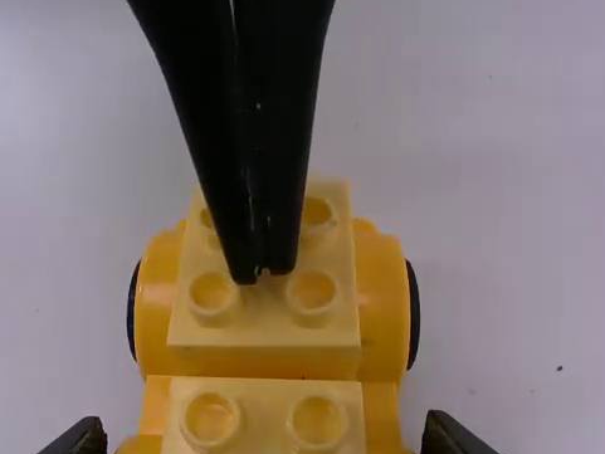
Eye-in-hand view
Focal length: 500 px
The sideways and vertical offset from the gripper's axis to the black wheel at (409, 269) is 3 centimeters right and 3 centimeters up.
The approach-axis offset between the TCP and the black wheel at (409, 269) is 2 centimeters.
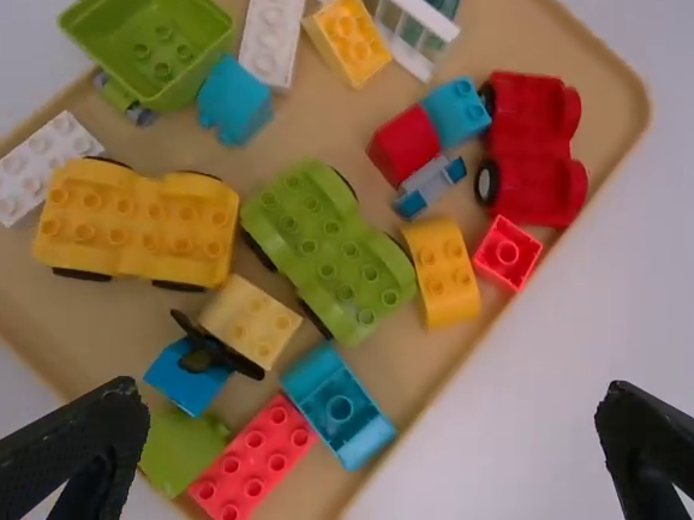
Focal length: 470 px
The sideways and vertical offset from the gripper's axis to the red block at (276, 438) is 5 centimeters left and 13 centimeters down.
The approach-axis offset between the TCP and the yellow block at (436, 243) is 17 centimeters.
